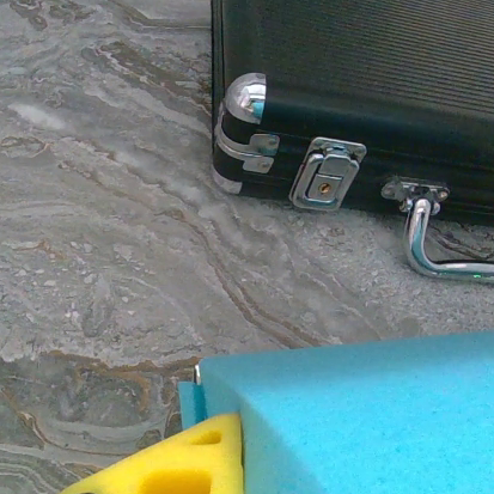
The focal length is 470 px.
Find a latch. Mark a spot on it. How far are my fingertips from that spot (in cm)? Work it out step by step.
Where the fingertips would meet: pixel (244, 445), depth ≈ 9.3 cm
Latch: pixel (329, 169), depth ≈ 21.7 cm
Ahead = object depth − fingertip depth = 21.7 − 9.3 = 12.4 cm
Right of the fingertips ≈ 4.1 cm
Down from the fingertips ≈ -8.1 cm
Straight-line distance = √(ahead² + right² + down²) = √(12.4² + 4.1² + (-8.1)²) = 15.4 cm
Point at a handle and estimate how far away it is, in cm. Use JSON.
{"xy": [488, 273], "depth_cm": 24.1}
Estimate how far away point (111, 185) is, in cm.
23.6
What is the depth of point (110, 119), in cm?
26.7
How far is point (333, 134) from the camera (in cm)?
21.1
